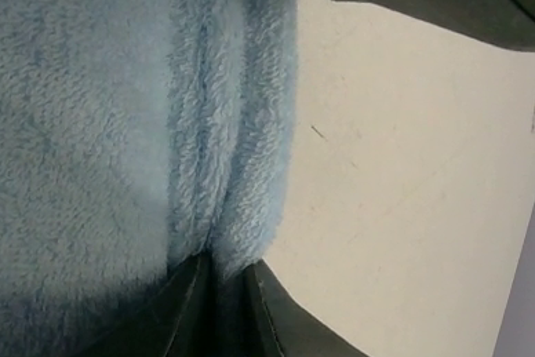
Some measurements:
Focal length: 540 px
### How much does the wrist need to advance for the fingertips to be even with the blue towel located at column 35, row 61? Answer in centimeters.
1.0 centimeters

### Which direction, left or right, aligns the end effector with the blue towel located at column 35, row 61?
Left

